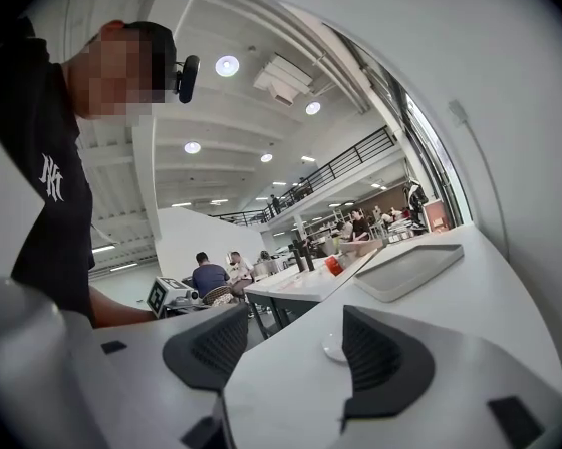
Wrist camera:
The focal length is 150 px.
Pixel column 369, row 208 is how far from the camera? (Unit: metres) Depth: 5.476 m.
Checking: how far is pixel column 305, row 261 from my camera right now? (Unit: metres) 1.084 m.
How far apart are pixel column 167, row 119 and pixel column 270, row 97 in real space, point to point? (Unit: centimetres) approx 289.0 cm
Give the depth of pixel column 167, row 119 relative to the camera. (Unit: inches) 117.0 in.
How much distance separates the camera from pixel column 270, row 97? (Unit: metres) Around 3.721 m.
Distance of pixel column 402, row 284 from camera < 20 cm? No.
